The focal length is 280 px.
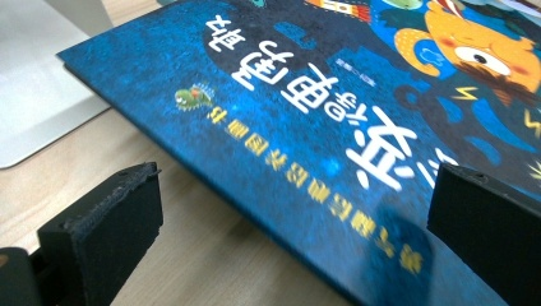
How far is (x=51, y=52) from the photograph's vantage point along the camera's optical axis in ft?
0.535

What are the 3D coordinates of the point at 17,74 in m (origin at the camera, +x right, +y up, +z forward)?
(-0.139, 0.043, 0.151)

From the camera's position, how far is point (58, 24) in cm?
17.5

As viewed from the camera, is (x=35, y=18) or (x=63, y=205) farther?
(x=35, y=18)

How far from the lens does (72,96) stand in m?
0.151

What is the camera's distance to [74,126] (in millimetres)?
143

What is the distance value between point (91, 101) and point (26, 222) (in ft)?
0.222

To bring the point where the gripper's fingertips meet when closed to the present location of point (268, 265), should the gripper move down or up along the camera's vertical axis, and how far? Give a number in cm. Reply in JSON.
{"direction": "down", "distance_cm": 4.5}

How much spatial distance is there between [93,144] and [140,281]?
73 millimetres

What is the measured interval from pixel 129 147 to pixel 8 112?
0.062 m

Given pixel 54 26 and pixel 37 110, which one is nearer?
pixel 37 110

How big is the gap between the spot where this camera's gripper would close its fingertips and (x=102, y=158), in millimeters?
98

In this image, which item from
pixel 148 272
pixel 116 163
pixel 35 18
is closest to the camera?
pixel 148 272

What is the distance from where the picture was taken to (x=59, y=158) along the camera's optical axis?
13.5 centimetres

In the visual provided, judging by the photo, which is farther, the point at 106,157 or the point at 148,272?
the point at 106,157

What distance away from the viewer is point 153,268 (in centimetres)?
11.9

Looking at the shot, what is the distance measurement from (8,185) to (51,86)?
0.059 metres

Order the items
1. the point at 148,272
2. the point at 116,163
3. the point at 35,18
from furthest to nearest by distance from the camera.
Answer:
the point at 35,18, the point at 116,163, the point at 148,272

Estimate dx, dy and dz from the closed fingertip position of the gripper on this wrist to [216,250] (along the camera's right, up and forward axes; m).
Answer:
(-0.035, -0.037, 0.014)

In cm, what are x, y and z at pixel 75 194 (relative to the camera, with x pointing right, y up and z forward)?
(-9.1, -1.9, 12.8)

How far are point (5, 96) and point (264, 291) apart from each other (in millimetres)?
165

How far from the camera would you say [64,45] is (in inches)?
6.60

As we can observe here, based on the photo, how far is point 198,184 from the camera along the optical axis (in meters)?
0.141

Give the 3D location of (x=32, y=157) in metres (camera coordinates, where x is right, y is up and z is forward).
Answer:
(-0.115, -0.002, 0.132)

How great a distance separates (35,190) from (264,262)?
0.110 meters

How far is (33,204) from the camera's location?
0.122 metres
